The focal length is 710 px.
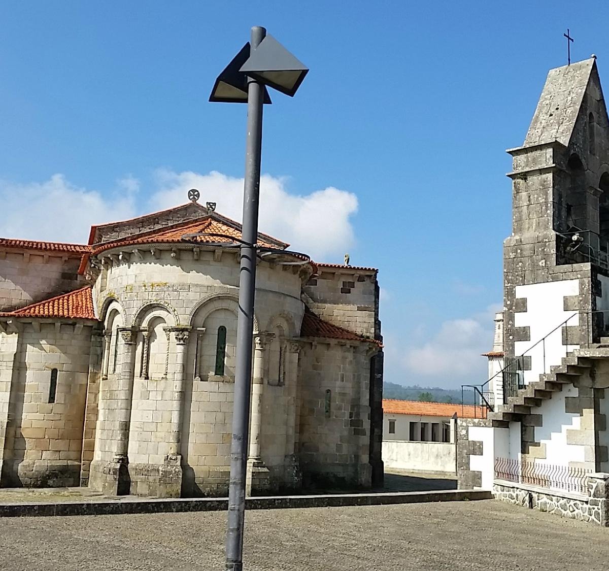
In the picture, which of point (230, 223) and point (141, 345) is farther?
point (230, 223)

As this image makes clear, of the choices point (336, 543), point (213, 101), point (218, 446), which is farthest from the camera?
point (218, 446)

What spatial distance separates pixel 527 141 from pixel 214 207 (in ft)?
32.2

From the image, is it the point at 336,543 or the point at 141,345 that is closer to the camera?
the point at 336,543

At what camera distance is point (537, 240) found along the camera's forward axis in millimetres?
18812

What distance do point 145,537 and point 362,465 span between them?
1297 centimetres

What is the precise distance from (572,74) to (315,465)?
1431 centimetres

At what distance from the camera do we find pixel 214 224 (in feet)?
72.8

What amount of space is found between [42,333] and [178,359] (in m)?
5.00

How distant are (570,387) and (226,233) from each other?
10071 millimetres

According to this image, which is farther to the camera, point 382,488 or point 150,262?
point 382,488

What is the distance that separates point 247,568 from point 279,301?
11411mm

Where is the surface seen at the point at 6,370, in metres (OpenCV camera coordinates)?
(-8.71, 2.49, 20.89)

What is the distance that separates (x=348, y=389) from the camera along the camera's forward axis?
2392cm

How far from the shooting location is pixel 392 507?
16.5 meters

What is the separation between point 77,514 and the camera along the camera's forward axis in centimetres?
1370

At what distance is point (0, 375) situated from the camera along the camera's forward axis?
20922mm

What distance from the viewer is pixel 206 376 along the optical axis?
63.0ft

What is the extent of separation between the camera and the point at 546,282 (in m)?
18.4

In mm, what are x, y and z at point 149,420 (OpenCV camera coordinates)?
(-4137, 3589, 19078)

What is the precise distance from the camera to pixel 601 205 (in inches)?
838

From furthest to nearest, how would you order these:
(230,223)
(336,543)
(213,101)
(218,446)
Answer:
(230,223), (218,446), (336,543), (213,101)

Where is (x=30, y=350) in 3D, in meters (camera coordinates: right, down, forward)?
(-8.12, 1.94, 21.16)
